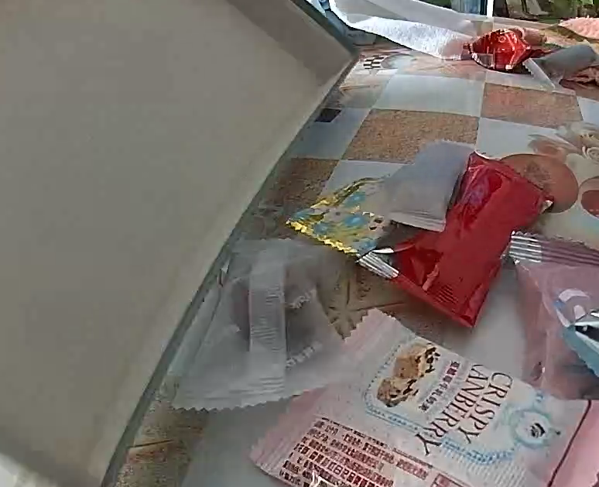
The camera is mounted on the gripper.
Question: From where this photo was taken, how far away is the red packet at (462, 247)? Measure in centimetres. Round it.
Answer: Maybe 15 cm.

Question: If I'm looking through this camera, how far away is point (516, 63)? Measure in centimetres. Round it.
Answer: Depth: 31 cm.

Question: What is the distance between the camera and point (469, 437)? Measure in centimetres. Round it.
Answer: Somewhere near 9 cm.

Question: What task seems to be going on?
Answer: Someone seems to be picking up or sorting snack packets and wrappers on a table.

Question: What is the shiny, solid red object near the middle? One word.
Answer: Packet

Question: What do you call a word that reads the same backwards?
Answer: A palindrome

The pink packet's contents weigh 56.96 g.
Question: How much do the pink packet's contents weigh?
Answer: 56.96 g

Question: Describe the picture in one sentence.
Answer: Several snack packets and clear wrappers lie on a checked, flower-patterned surface, with a large pale panel filling the left side.

